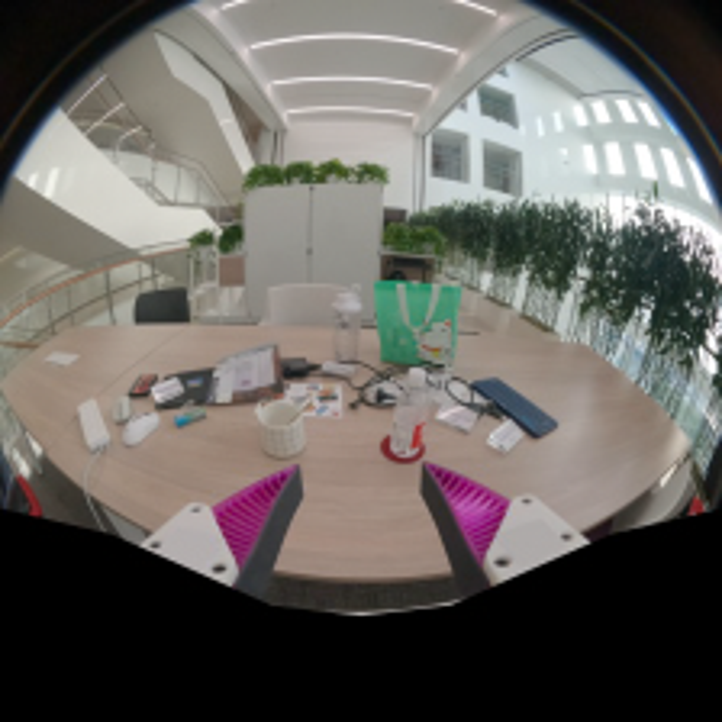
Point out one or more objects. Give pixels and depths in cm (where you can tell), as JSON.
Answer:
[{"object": "worktop", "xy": [195, 452], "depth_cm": 47.0}, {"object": "clear bottle", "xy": [349, 330]}]

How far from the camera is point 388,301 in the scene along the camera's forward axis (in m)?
0.810

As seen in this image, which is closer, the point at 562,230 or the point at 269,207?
the point at 562,230

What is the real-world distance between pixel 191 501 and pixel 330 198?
3.055 m

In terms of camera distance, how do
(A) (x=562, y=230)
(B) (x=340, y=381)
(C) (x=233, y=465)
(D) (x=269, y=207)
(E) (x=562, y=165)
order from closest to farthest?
(C) (x=233, y=465)
(B) (x=340, y=381)
(A) (x=562, y=230)
(D) (x=269, y=207)
(E) (x=562, y=165)

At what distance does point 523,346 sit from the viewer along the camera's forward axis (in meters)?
1.120

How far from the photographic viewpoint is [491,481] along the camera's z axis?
1.473ft

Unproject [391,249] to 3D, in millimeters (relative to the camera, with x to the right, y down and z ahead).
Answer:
(325, -1232, 2995)

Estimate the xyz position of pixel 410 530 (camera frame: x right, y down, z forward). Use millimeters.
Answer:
(73, 258, 365)

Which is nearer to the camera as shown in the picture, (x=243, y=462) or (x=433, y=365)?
(x=243, y=462)

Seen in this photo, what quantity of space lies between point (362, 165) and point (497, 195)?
4.798 metres

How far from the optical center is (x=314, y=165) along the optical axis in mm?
2593

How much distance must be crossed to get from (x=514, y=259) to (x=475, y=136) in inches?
197.61

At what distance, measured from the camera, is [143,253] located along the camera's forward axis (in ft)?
10.302

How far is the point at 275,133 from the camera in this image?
603.6 centimetres

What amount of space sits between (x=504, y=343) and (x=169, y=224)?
17.698 feet

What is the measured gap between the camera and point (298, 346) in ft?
3.207

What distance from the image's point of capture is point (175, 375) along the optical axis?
27.72 inches
